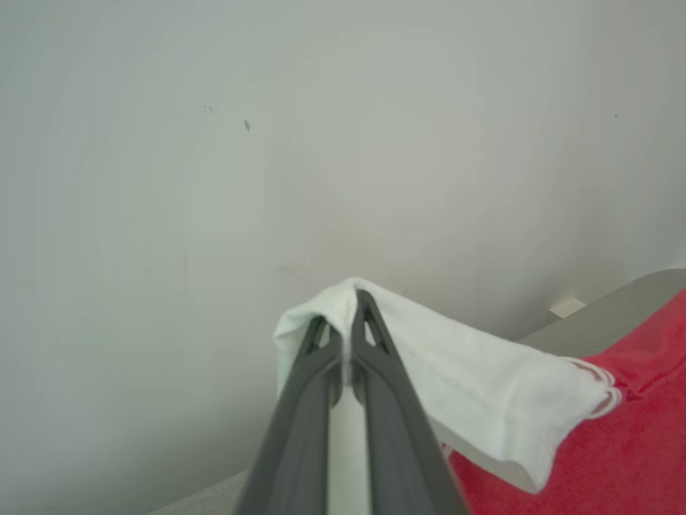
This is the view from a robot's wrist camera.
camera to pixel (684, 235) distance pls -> 23.0 in
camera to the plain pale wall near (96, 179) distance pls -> 10.5 in
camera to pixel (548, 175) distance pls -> 16.5 in
